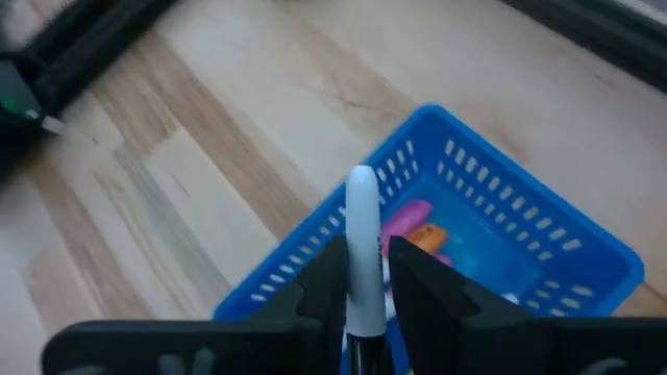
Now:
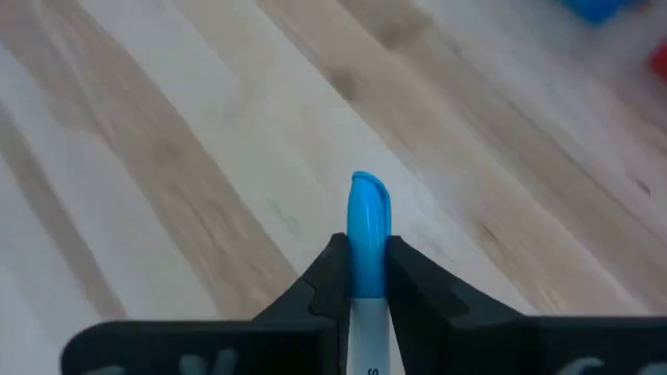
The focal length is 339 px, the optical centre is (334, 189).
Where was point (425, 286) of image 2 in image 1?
on the gripper
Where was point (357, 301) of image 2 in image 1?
moved
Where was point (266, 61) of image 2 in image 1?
out of view
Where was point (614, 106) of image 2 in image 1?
out of view
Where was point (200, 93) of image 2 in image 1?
out of view
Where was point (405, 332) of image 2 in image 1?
on the gripper
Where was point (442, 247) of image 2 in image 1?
out of view
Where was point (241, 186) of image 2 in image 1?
out of view
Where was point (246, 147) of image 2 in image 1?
out of view
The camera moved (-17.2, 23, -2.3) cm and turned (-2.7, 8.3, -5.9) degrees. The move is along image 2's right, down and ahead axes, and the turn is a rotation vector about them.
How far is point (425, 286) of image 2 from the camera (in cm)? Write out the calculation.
In image 1: it moves with the camera, so can't triangulate
Depth ~ 7.1 cm
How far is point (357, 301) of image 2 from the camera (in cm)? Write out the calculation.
In image 1: it moved, so can't triangulate
Depth ~ 9.5 cm
